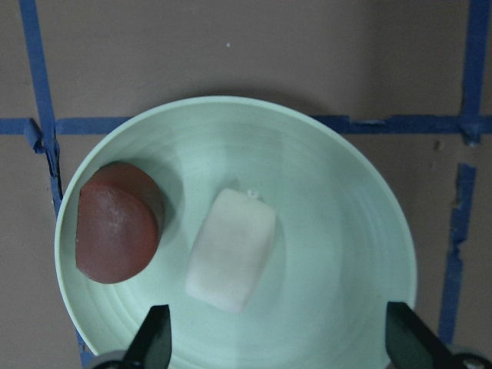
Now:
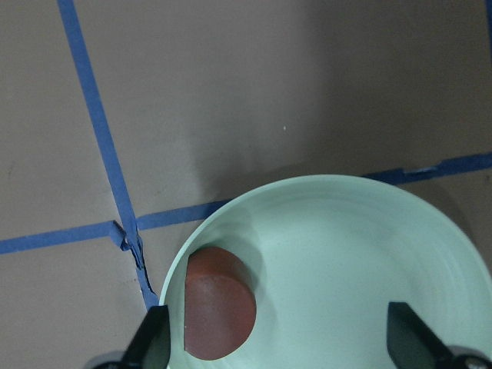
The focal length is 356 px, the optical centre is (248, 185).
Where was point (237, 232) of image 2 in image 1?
[158, 154]
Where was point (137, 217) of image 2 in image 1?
[56, 118]
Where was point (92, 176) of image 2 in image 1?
[13, 63]
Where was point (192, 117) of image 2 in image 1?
[129, 13]
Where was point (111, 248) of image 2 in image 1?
[25, 149]
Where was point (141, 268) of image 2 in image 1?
[55, 177]
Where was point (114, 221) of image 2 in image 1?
[31, 119]
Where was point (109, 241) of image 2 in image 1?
[24, 140]
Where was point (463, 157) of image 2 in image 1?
[418, 116]
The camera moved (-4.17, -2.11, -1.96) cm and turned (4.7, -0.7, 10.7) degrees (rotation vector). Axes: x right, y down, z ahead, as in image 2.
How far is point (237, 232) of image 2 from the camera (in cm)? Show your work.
Same point in image 1: (158, 154)
Lens distortion: small
With the camera's turn undone = (158, 154) rotated by (-4.7, 0.7, -10.7) degrees = (161, 200)
Disparity in x = 161 − 237 = -76 px
Pixels from centre = 161 − 248 = -87 px
Depth = (focal length × move right − pixels from centre × move ahead) / disparity = (356 × (-4.17) − (-87) × (-1.96)) / (-76) = (-1484.52 − 170.52) / (-76) = -1655.04 / (-76) = 21.8 cm
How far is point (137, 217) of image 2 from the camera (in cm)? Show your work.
Same point in image 1: (56, 118)
Lens distortion: small
With the camera's turn undone = (56, 118) rotated by (-4.7, 0.7, -10.7) degrees = (57, 184)
Disparity in x = 57 − 137 = -80 px
Pixels from centre = 57 − 248 = -191 px
Depth = (focal length × move right − pixels from centre × move ahead) / disparity = (356 × (-4.17) − (-191) × (-1.96)) / (-80) = (-1484.52 − 374.36) / (-80) = -1858.88 / (-80) = 23.2 cm
